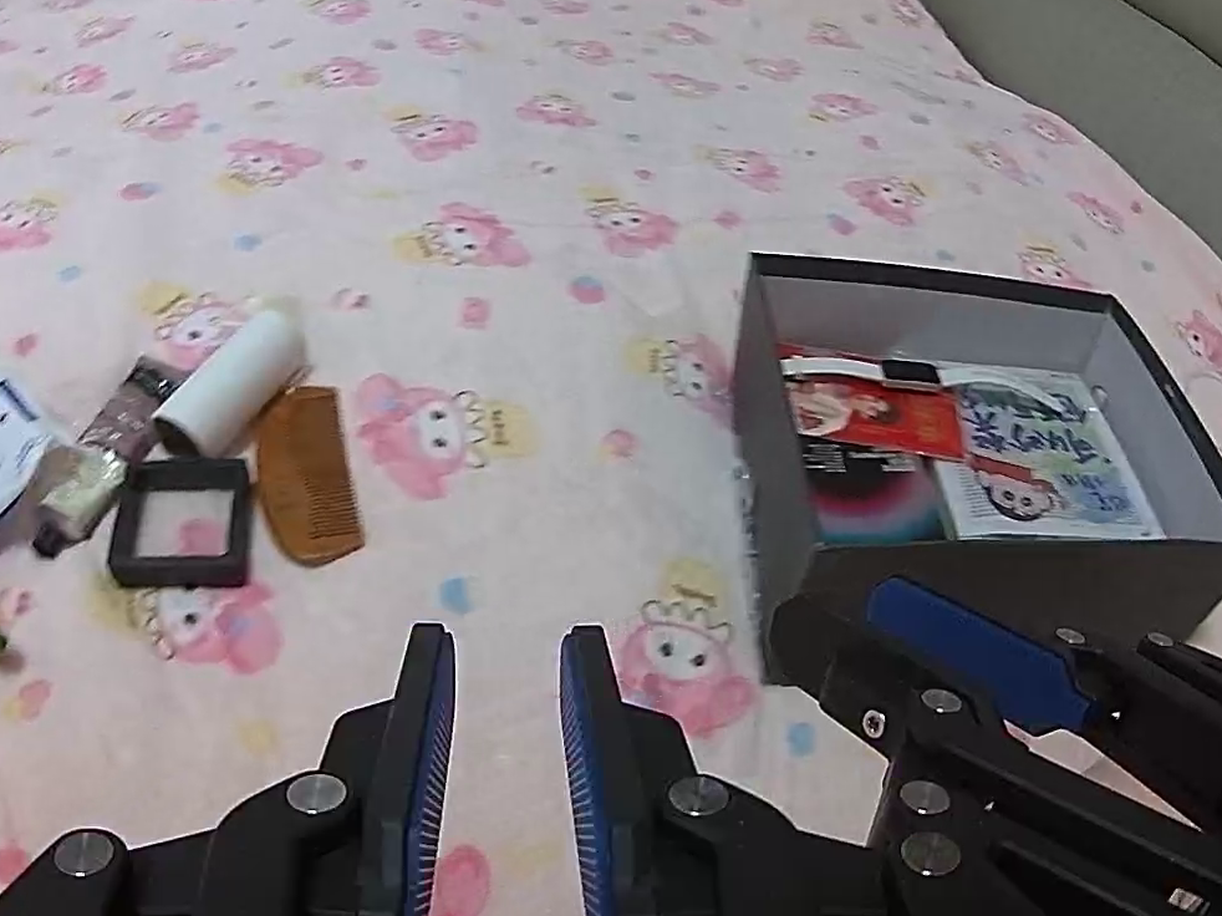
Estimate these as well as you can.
If the white roll were dragged vertically to the bottom of the photo, would the bottom-right quarter contain it?
Answer:
no
Within the frame, could more equal-width items be lined up side by side to the right of the brown wooden comb than to its left?
Answer:
yes
